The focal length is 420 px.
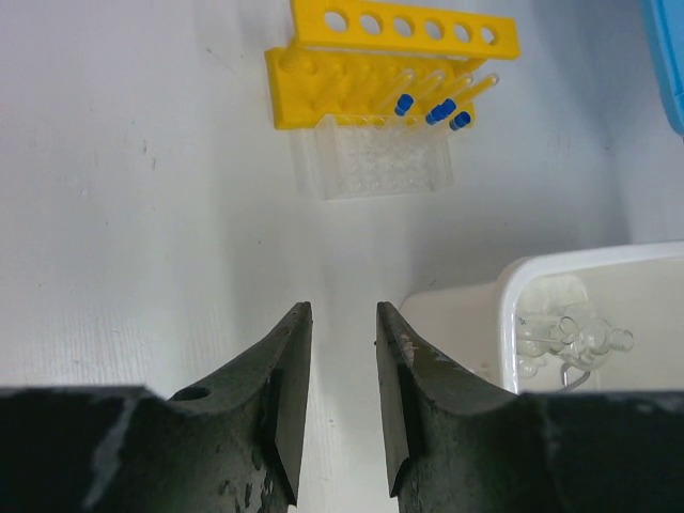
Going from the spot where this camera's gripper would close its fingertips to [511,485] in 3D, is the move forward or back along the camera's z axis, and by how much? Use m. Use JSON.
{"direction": "back", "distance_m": 0.112}

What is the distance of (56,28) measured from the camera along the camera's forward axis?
340 mm

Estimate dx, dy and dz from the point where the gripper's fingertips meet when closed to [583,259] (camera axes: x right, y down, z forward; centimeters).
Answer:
(16.8, -1.7, 14.3)

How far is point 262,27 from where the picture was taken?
16.08 inches

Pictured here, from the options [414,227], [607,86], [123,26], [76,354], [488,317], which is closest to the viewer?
[488,317]

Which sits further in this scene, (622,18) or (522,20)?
(622,18)

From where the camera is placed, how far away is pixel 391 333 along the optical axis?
10.9 centimetres

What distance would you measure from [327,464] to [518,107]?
0.472 metres

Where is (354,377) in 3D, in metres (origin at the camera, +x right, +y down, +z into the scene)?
(0.006, 0.119, 0.408)

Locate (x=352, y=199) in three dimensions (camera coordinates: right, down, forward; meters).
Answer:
(0.004, -0.057, 0.426)

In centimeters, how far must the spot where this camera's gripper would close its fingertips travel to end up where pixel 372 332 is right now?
27.8

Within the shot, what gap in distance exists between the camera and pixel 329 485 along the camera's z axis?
15.29 inches

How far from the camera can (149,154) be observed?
357mm

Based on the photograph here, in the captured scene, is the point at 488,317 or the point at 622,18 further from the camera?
the point at 622,18

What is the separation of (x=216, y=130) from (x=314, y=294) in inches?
6.96

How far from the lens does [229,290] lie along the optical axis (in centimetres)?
37.2

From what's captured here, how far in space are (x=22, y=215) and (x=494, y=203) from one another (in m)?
0.462

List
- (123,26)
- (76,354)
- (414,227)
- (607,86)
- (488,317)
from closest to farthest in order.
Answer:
(488,317), (76,354), (123,26), (414,227), (607,86)

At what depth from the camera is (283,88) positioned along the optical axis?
0.396m

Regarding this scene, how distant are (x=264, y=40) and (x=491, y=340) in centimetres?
34.8

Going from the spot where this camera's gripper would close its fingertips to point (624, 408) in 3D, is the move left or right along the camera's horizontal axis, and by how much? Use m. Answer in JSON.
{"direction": "right", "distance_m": 0.025}

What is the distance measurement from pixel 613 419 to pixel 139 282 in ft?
1.207

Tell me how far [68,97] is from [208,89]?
0.113m

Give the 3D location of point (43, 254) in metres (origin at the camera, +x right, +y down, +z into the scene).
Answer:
(-0.238, -0.001, 0.321)

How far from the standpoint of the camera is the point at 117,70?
0.354 metres

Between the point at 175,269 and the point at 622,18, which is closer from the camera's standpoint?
the point at 175,269

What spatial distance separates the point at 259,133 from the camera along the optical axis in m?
0.396
